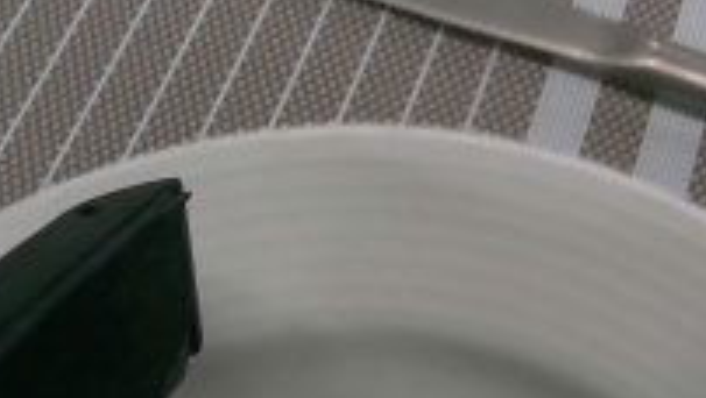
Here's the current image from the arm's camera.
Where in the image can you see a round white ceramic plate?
(494, 333)
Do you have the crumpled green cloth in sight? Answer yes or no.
no
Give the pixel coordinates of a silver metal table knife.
(599, 47)
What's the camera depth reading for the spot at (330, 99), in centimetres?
About 16.2 centimeters.
